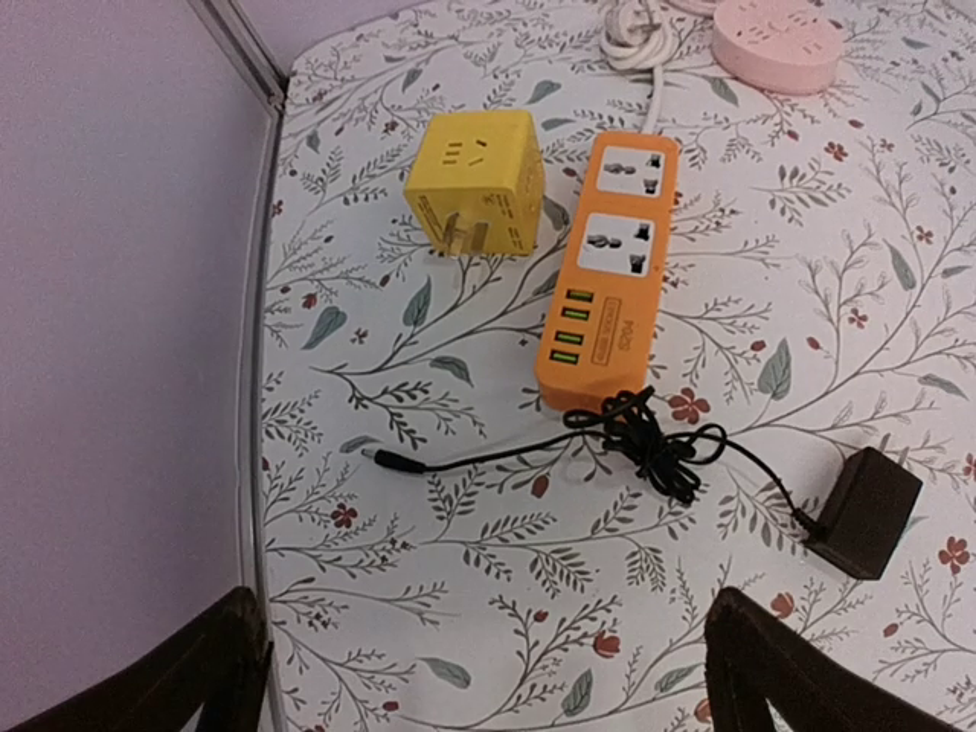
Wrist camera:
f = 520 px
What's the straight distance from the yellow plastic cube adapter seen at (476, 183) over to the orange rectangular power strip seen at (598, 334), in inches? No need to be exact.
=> 4 inches or so.
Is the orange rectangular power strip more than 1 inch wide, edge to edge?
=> Yes.
